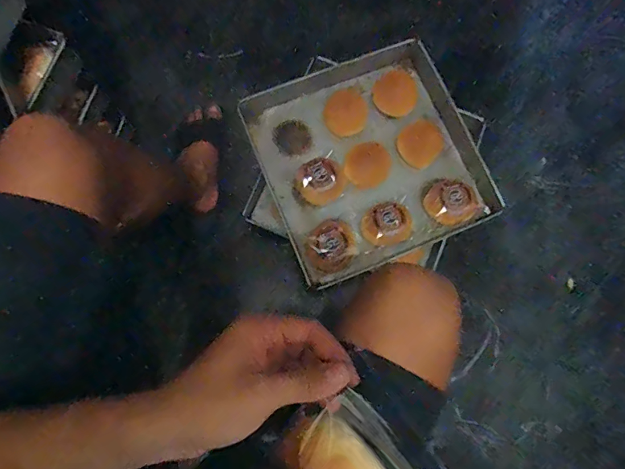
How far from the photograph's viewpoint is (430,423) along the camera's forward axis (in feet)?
3.058

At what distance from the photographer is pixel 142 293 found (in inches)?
35.64

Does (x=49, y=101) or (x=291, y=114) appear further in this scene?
(x=291, y=114)

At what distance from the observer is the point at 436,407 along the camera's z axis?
939mm

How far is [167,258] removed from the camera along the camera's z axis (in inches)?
35.83

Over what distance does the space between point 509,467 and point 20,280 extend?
103.0 centimetres

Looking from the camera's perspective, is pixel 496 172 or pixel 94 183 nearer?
pixel 94 183

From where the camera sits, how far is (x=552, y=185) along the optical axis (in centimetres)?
97.0

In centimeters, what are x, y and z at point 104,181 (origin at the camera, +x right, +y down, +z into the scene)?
(-42.0, -10.6, 84.5)

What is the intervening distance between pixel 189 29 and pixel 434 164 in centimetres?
58.0

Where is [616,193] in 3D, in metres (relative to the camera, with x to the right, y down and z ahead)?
(0.642, -0.086, 0.884)

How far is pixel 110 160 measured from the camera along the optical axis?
32.73 inches

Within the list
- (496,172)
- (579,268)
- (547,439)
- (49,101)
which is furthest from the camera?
(496,172)

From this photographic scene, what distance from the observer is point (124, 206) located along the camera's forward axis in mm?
889

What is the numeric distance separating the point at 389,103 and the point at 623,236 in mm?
561

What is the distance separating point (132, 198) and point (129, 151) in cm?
10.3

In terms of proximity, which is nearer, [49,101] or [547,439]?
[49,101]

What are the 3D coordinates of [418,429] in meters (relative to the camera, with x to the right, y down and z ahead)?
(0.236, 0.436, 0.936)

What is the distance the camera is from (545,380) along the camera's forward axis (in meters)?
0.853

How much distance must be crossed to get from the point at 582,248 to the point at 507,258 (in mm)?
152

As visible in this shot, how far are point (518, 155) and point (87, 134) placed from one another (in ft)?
3.107

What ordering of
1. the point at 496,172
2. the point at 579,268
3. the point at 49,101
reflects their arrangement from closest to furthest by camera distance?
the point at 49,101 → the point at 579,268 → the point at 496,172

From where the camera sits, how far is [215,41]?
0.839m
